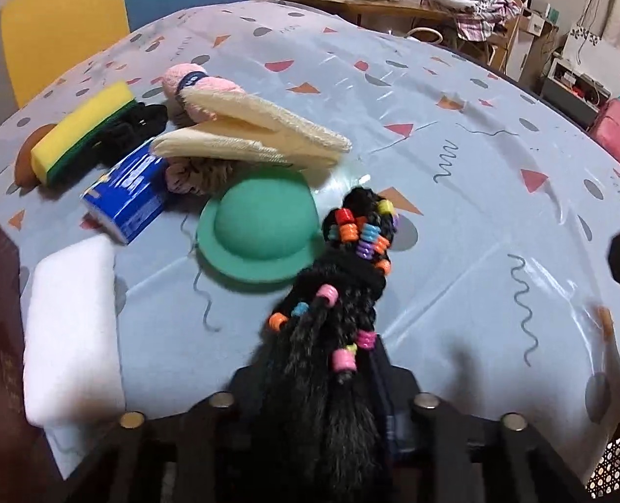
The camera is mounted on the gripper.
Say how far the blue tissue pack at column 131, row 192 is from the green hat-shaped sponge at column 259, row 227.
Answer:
3.5 inches
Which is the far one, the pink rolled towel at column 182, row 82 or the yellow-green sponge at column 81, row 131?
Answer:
the pink rolled towel
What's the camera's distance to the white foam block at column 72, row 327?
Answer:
4.2 inches
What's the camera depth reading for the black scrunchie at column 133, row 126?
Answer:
8.1 inches
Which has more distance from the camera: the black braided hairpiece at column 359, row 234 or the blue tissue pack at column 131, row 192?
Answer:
the blue tissue pack
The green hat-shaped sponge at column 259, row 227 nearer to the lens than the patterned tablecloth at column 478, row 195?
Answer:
yes
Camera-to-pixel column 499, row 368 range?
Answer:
4.7 inches
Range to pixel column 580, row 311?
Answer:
5.2 inches
